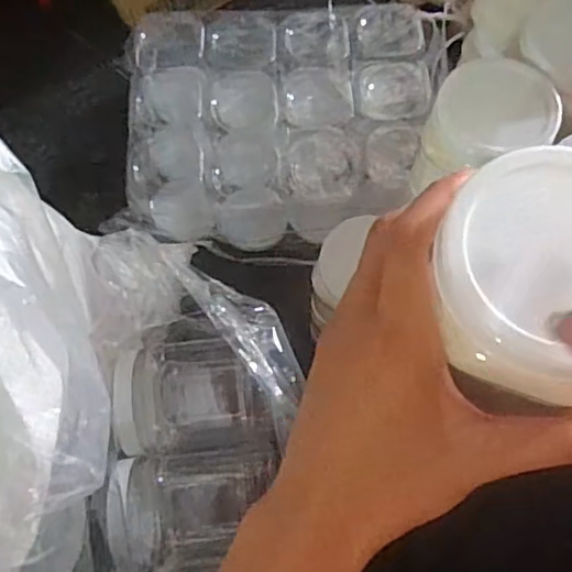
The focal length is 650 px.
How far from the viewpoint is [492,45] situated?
25.78 inches

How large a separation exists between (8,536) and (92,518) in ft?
0.677

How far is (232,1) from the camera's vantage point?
3.377ft

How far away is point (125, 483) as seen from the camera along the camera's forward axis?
21.30 inches

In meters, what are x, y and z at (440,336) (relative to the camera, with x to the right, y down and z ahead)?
(0.063, 0.020, 0.266)

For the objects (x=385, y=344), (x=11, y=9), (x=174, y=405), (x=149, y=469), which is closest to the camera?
(x=385, y=344)

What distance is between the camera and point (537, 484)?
42.2cm

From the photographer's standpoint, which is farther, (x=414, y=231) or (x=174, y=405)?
(x=174, y=405)

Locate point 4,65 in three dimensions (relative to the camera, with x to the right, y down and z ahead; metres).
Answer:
(-0.494, -0.388, 1.135)

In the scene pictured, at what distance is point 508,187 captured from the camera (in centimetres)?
25.4

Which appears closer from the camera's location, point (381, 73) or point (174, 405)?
point (174, 405)

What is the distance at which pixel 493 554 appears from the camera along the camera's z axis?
414 mm

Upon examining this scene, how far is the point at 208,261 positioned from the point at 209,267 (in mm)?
14

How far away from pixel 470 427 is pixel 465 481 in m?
0.022

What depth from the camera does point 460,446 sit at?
10.54 inches

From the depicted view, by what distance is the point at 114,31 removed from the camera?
3.854 ft

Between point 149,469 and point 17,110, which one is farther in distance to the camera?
point 17,110

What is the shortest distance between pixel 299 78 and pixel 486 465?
0.677 metres

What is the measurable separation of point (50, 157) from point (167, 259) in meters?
0.266

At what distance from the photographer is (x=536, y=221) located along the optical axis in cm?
25.0

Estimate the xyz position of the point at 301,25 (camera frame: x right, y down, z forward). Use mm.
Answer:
(21, -346, 854)

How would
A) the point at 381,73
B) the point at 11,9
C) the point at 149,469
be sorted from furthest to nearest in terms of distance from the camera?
the point at 11,9, the point at 381,73, the point at 149,469

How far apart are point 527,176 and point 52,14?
1.104 m
